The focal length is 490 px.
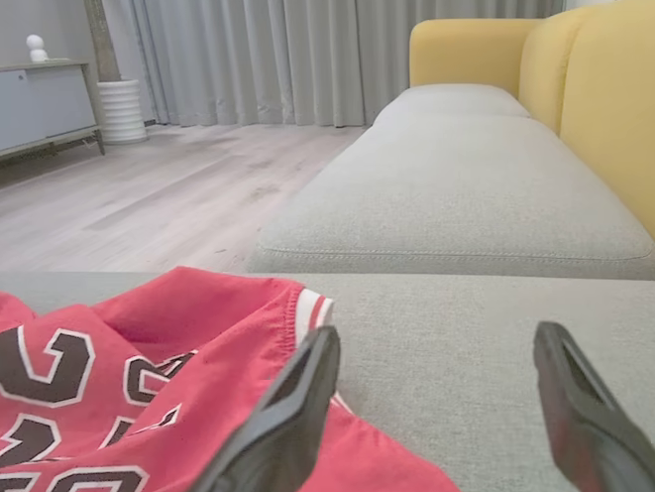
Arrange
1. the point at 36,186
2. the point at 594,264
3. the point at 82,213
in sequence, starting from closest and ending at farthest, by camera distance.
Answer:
1. the point at 594,264
2. the point at 82,213
3. the point at 36,186

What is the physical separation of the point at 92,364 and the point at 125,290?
225 mm

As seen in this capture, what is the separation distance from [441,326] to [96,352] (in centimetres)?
20.6

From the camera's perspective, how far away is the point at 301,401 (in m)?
0.086

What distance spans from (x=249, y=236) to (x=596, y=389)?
5.397 feet

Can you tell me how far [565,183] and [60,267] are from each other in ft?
4.621

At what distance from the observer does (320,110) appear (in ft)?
12.705

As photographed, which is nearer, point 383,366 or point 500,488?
point 500,488

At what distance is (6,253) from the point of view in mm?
1729

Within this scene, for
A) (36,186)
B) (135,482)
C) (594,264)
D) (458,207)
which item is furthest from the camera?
(36,186)

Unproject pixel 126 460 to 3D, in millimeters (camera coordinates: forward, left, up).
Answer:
(203, 79, -85)

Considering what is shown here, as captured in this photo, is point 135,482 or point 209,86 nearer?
point 135,482

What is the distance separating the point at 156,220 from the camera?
1926 millimetres

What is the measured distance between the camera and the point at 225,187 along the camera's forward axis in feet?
7.586

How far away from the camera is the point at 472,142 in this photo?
3.457 ft

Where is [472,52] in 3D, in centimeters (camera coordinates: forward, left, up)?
(262.5, -77.3, 103.8)

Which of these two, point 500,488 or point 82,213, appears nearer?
point 500,488

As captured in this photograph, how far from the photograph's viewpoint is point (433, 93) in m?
2.184

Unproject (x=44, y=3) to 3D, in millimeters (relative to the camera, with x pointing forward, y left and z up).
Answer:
(3160, 1540, 1330)

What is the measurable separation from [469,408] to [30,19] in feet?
11.526

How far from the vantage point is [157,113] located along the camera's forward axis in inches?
165.66

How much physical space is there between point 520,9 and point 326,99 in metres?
1.502

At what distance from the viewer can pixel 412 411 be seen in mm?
255
